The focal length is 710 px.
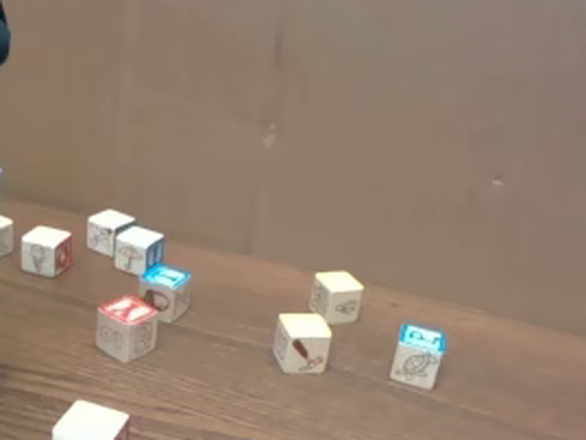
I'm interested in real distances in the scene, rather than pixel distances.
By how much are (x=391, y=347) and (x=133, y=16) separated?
357 millimetres

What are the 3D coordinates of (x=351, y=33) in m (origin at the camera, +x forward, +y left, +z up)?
(0.582, -0.045, 0.148)

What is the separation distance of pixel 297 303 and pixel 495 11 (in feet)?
0.879

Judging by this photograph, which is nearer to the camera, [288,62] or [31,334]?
[31,334]

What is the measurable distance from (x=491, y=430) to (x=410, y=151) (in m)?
0.239

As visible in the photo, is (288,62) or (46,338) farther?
(288,62)

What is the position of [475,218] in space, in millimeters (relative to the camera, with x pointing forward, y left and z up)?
(606, -149, 0)

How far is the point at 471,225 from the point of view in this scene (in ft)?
1.994

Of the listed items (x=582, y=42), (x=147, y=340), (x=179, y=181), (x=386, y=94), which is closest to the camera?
(x=147, y=340)

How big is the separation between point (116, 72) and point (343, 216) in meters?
0.243

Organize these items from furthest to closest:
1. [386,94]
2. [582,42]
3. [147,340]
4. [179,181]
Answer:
[179,181]
[386,94]
[582,42]
[147,340]

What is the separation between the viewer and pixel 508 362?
0.545 m

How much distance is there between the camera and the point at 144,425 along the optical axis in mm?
398

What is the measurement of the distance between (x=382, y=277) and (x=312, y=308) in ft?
0.323

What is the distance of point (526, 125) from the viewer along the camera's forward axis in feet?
1.890

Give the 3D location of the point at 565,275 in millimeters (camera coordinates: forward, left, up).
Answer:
(603, -219, -46)

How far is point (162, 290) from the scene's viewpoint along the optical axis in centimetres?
50.2

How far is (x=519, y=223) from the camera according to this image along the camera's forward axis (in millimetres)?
600

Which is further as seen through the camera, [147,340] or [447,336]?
[447,336]

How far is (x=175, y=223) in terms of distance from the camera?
2.197 feet

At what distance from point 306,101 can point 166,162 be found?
14.4 centimetres

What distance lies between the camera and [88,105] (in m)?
0.657

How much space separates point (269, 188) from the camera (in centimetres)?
63.7
